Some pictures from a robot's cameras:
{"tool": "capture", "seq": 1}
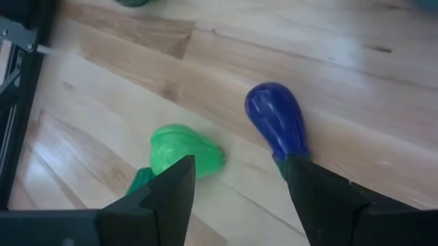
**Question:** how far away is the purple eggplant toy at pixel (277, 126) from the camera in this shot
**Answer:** Roughly 146 mm

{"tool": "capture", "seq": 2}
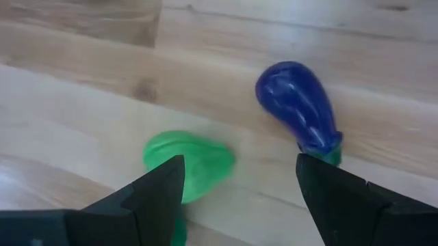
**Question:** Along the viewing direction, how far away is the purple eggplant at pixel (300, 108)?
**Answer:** Roughly 124 mm

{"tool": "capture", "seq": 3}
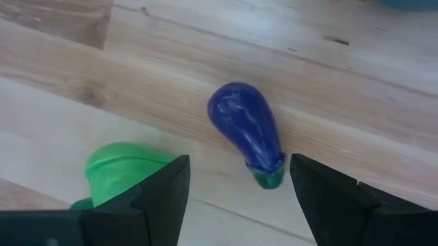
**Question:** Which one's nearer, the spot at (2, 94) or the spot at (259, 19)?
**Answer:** The spot at (259, 19)

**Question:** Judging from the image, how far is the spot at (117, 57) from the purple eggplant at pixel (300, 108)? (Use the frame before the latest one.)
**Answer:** Roughly 156 mm

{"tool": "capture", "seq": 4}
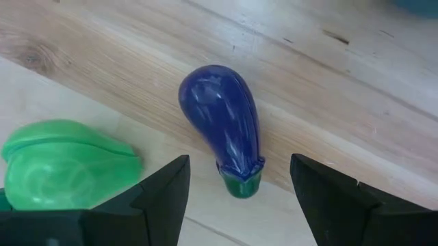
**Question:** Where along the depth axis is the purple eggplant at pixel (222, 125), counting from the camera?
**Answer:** Roughly 105 mm

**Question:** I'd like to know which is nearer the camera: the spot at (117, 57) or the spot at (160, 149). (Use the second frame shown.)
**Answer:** The spot at (160, 149)

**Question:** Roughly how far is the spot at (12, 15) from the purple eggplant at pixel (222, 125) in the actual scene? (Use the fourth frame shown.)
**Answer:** Roughly 143 mm

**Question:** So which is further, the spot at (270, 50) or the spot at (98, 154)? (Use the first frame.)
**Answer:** The spot at (98, 154)

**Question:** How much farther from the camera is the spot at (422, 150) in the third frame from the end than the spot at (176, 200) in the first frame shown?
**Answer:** 60 mm

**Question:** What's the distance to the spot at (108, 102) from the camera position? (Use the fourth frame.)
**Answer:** Roughly 136 mm

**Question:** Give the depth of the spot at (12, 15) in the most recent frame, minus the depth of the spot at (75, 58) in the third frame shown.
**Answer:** -36 mm

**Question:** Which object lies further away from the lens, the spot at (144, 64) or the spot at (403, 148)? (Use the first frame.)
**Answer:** The spot at (144, 64)

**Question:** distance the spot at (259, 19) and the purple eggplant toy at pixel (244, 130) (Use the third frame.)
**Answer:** Roughly 76 mm

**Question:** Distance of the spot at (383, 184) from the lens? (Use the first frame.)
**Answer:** Roughly 141 mm

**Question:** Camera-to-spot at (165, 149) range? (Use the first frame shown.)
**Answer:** Roughly 173 mm

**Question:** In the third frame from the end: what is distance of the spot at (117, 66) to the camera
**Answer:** Roughly 191 mm

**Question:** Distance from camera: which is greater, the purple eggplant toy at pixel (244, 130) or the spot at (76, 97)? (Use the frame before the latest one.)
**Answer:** The spot at (76, 97)

